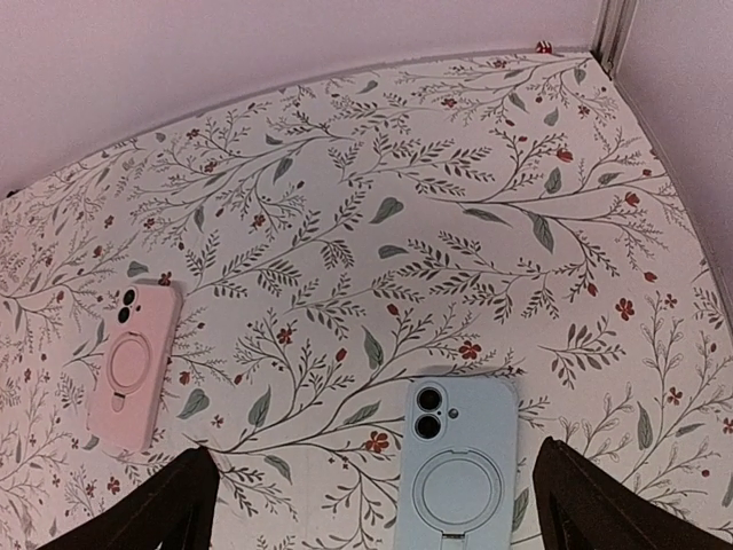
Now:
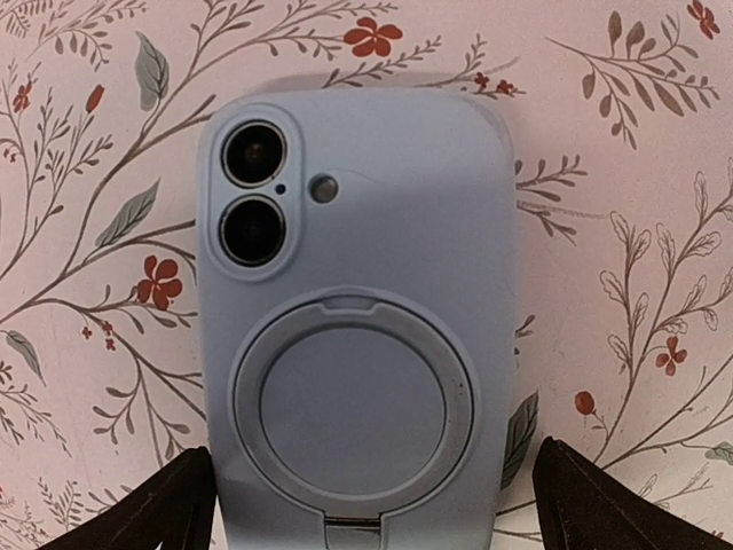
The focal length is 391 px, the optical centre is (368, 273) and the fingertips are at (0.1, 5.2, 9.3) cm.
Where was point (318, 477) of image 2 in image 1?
[442, 516]
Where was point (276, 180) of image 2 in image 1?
[437, 409]
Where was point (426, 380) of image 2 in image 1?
[485, 479]
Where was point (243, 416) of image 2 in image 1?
[416, 492]
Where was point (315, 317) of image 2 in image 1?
[448, 456]
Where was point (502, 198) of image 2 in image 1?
[513, 417]
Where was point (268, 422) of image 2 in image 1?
[426, 494]
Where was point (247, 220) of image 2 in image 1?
[426, 422]
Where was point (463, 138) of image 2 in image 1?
[500, 396]
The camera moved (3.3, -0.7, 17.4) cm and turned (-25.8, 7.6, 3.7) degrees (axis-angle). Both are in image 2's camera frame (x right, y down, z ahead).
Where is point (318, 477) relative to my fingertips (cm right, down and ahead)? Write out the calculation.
Match in image 1: (442, 516)
Lens distortion: too large to triangulate
Depth ≈ 8.6 cm
Right of the camera ≈ -1.2 cm
Down from the camera ≈ 5.0 cm
Offset = (right, down, depth) - fingertips = (-1.2, 5.0, 8.6) - (0.1, 5.2, 9.3) = (-1.3, -0.2, -0.7) cm
Between the fingers? yes
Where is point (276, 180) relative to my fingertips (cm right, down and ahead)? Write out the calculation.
Match in image 1: (437, 409)
Lens distortion: too large to triangulate
Depth ≈ 8.4 cm
Right of the camera = (x - centre x) · depth / focal length = (276 - 368) · 8.4 / 391 = -2.0 cm
Down from the camera = (y - centre y) · depth / focal length = (180 - 273) · 8.4 / 391 = -2.0 cm
Offset = (right, down, depth) - fingertips = (-2.0, -2.0, 8.4) - (0.1, 5.2, 9.3) = (-2.1, -7.2, -0.9) cm
Between the fingers? no
